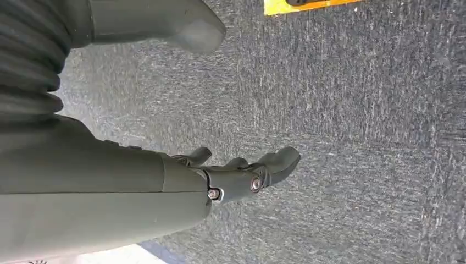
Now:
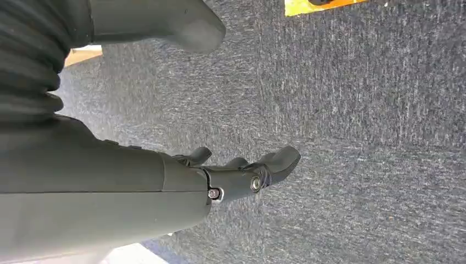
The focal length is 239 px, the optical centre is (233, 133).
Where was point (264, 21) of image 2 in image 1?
[244, 19]
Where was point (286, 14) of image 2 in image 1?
[265, 13]
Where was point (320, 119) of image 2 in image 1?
[295, 115]
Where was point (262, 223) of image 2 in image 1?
[241, 213]
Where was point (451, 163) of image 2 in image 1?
[408, 158]
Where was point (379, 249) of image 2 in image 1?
[345, 237]
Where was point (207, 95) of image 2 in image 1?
[189, 89]
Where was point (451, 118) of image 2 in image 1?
[409, 117]
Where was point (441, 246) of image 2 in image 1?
[398, 232]
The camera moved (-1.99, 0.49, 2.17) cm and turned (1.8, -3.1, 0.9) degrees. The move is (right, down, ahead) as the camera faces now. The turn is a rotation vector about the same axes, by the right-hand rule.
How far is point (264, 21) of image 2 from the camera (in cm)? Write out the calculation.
Same point in image 1: (244, 19)
Lens distortion: small
Without the rotation = (244, 19) rotated by (-1.8, 3.1, -0.9) degrees = (255, 27)
Parallax in x = 255 − 264 = -9 px, too small to triangulate
Estimated depth ≈ 57.9 cm
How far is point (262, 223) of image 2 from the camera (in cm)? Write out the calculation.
Same point in image 1: (241, 213)
Lens distortion: small
Without the rotation = (241, 213) rotated by (-1.8, 3.1, -0.9) degrees = (255, 221)
Parallax in x = 255 − 262 = -7 px, too small to triangulate
Estimated depth ≈ 73.5 cm
